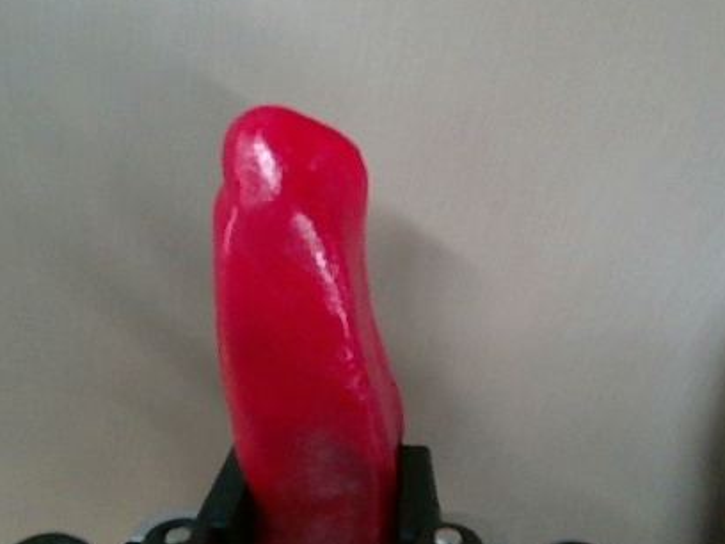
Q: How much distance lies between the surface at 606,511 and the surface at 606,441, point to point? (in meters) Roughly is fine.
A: 0.02
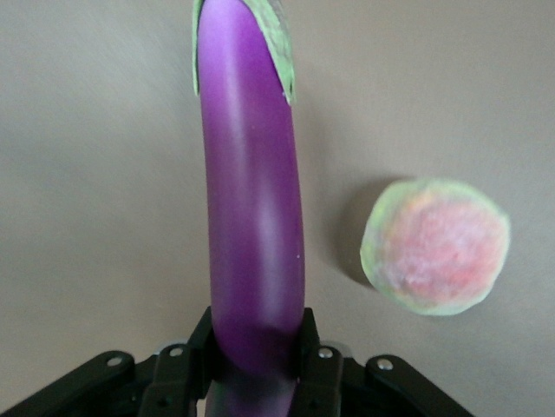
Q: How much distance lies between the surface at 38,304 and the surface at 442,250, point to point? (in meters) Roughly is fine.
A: 0.25
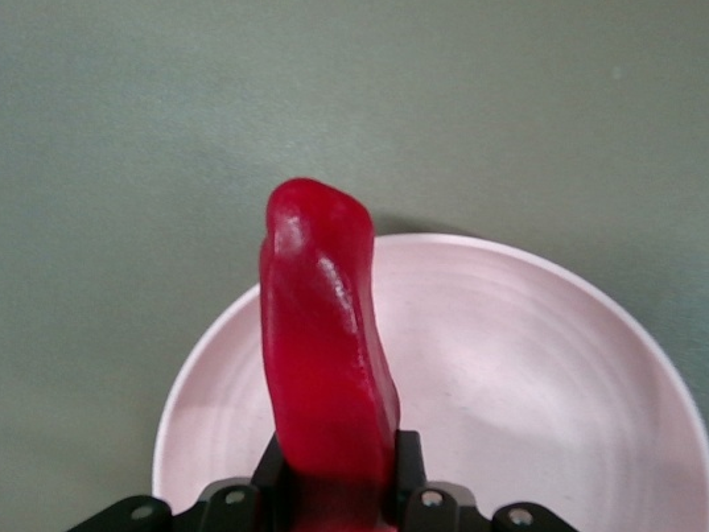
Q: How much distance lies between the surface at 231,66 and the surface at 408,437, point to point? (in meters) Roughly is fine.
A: 0.15
